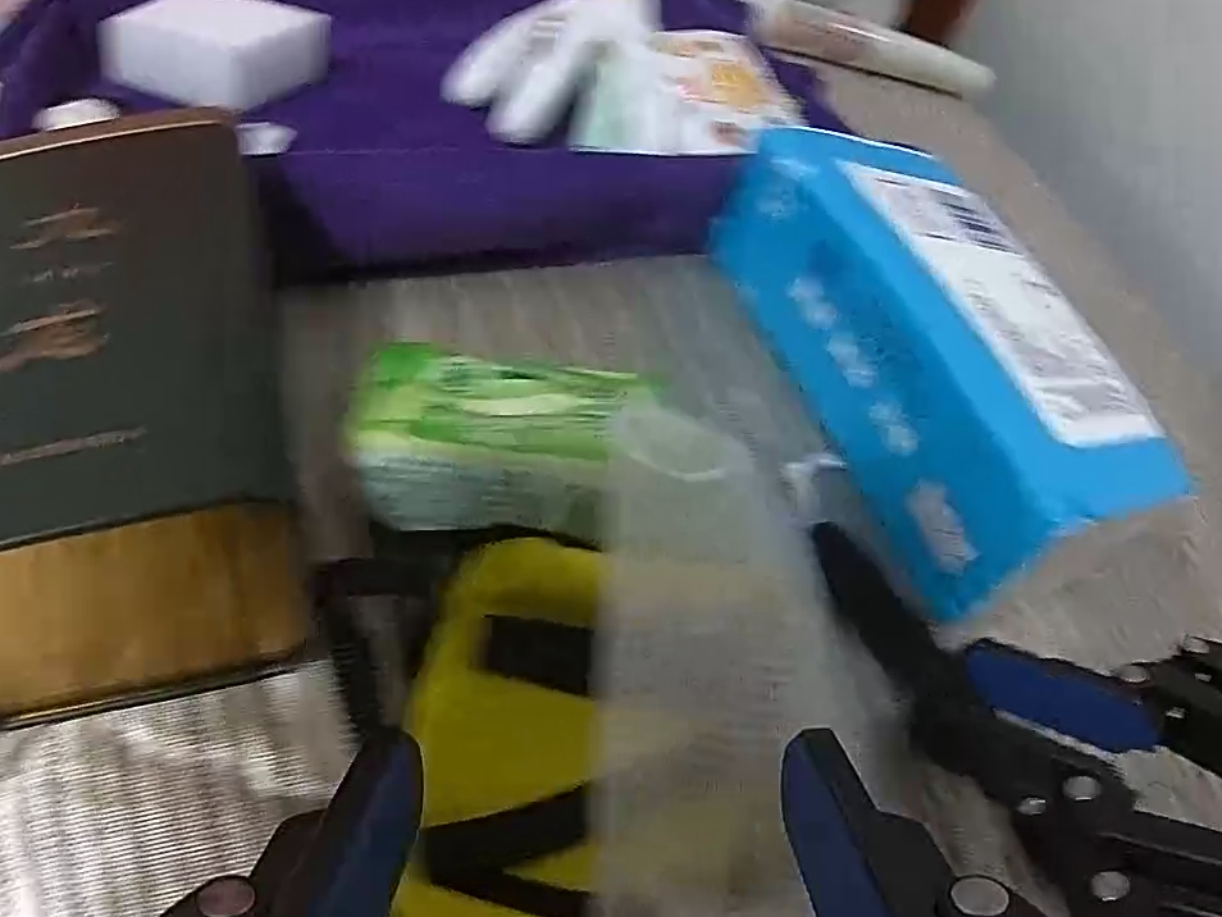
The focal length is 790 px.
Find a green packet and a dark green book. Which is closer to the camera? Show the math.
Green packet: pixel (447, 437), depth: about 14.9 cm
Dark green book: pixel (77, 495), depth: about 9.3 cm
Compare the depths: 9.3 < 14.9
Answer: dark green book
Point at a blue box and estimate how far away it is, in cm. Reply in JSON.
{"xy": [988, 425], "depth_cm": 17.1}
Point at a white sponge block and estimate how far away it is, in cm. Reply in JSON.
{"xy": [227, 50], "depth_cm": 21.7}
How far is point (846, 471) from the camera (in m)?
0.228
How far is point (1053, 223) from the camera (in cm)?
42.7
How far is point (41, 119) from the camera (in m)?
0.187
